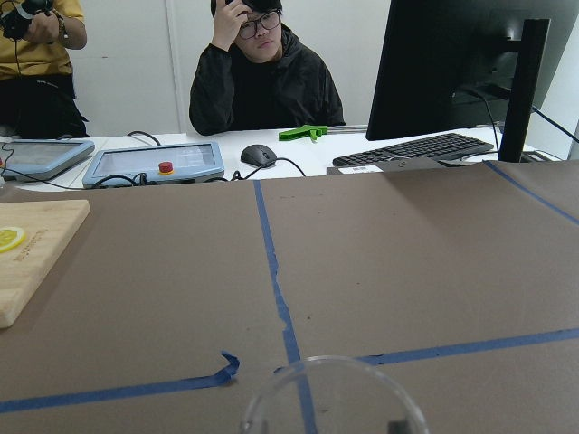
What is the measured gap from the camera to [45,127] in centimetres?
136.5

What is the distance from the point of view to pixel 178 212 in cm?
56.6

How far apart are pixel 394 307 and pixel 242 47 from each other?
1.074m

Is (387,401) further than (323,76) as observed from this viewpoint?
No

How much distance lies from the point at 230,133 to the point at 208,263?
2.951ft

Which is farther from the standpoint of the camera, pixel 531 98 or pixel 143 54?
pixel 143 54

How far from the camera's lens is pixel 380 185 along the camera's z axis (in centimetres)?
64.9

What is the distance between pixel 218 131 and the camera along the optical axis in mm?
1279

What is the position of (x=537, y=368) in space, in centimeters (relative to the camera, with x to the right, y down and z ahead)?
(19.1, 11.9, 32.3)

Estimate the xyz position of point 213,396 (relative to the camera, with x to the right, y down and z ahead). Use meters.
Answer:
(-0.055, 0.130, 0.300)

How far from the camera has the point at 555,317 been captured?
37.6cm

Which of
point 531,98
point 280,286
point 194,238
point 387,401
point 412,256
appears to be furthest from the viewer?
point 531,98

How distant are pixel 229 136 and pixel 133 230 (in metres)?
0.775

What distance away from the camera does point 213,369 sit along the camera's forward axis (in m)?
0.322

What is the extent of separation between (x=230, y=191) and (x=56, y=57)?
1298mm

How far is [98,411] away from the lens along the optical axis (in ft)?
0.945

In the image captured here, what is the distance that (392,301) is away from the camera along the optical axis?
0.397 m

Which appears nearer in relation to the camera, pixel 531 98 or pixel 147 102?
pixel 531 98

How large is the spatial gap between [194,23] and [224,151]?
146.1 centimetres

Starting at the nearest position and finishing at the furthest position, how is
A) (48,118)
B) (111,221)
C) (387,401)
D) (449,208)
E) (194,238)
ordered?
(387,401), (194,238), (111,221), (449,208), (48,118)

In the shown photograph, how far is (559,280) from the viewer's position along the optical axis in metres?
0.427

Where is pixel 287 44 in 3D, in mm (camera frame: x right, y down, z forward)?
(-11, -558, 1365)

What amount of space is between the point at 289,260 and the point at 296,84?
106.6 cm
